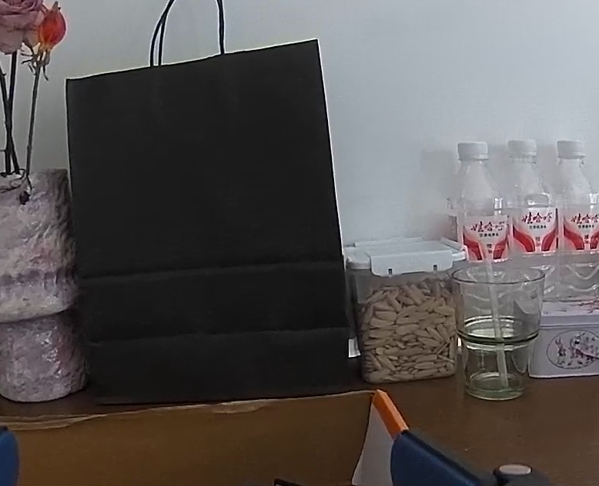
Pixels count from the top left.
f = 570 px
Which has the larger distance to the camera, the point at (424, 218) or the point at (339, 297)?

The point at (424, 218) is the more distant one.

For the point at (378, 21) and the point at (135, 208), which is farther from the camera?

The point at (378, 21) sits farther back.

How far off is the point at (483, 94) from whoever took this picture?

Looks like 61.6 cm.

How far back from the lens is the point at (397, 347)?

Somewhere near 53.7 cm.

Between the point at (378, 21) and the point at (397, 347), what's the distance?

It's about 35.3 cm.

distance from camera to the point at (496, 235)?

57.4 cm from the camera.

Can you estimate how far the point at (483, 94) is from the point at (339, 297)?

It's about 29.7 cm.

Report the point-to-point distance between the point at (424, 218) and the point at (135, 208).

Estimated: 31.3 cm.

